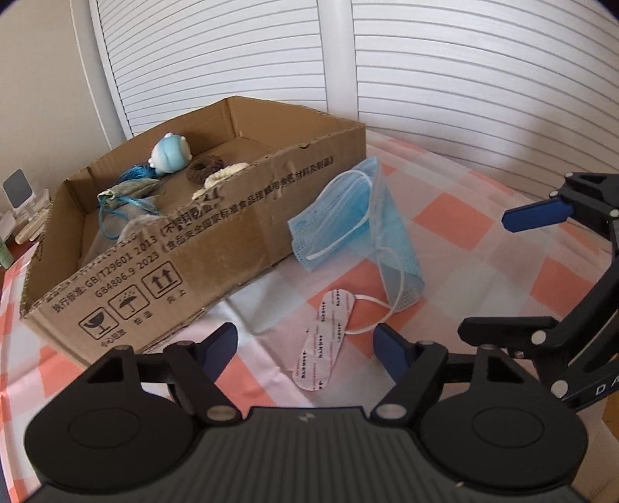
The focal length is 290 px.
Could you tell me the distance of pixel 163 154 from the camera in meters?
0.288

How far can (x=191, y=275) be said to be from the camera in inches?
6.29

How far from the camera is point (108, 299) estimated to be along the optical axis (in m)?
0.129

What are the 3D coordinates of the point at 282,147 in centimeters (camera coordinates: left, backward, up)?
(2.5, -29.8, 12.4)

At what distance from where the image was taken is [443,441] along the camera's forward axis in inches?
1.79

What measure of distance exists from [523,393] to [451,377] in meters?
0.032

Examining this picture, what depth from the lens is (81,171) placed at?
0.844 feet

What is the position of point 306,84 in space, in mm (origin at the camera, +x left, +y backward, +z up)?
(-3, -435, 306)

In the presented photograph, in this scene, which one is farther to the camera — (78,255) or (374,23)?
(374,23)

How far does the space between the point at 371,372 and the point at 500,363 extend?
0.080 meters

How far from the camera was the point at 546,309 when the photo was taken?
0.145 m

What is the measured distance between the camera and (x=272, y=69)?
437 millimetres

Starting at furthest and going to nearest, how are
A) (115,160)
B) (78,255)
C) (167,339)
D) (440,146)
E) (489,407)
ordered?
(440,146)
(115,160)
(78,255)
(167,339)
(489,407)

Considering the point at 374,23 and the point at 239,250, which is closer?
the point at 239,250

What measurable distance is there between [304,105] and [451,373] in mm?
501

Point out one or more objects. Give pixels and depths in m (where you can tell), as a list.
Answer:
- corded mesh pouch [128, 193]
- blue face mask [348, 220]: 0.190 m
- blue plush toy [170, 153]: 0.289 m
- brown scrunchie [204, 168]: 0.297 m
- cardboard box [193, 252]: 0.152 m

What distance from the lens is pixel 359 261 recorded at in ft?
0.663

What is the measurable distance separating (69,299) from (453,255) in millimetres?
245
